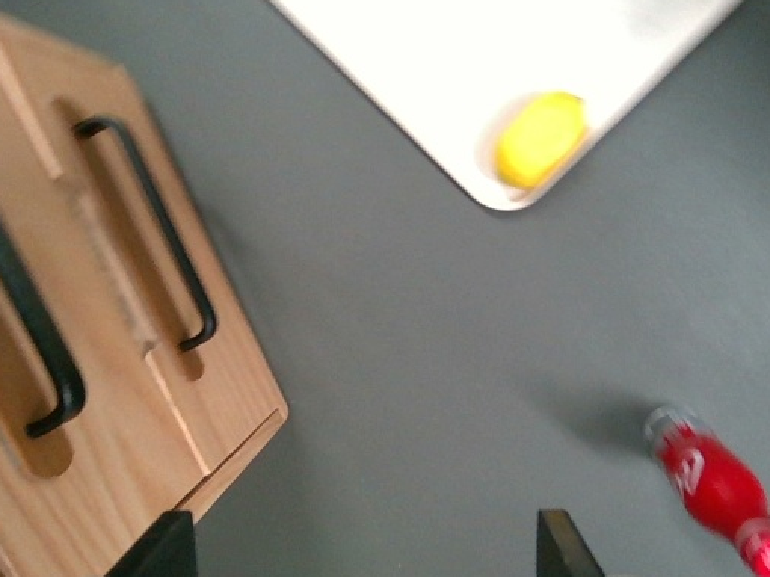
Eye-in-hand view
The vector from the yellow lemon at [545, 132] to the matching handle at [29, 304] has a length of 35.2 cm.
